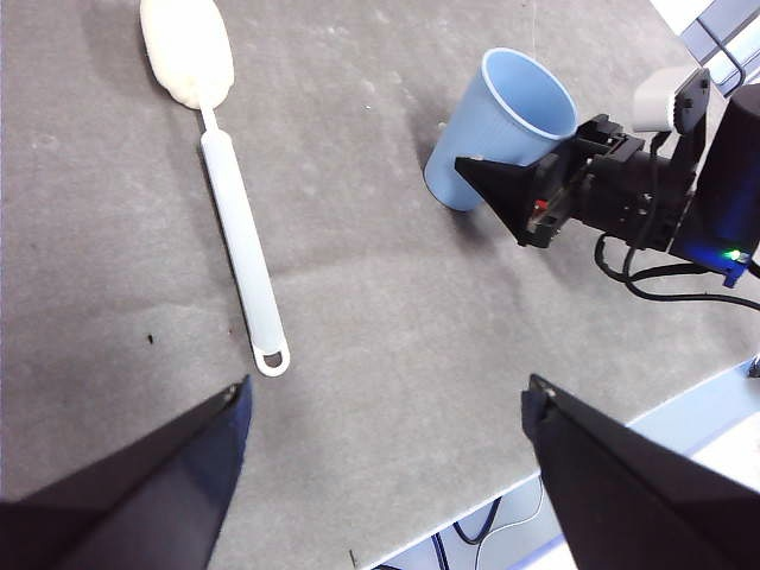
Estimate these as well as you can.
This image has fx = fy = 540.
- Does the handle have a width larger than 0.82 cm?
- Yes
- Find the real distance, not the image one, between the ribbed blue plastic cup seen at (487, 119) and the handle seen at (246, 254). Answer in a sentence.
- The distance separating the ribbed blue plastic cup seen at (487, 119) and the handle seen at (246, 254) is roughly 18.2 cm.
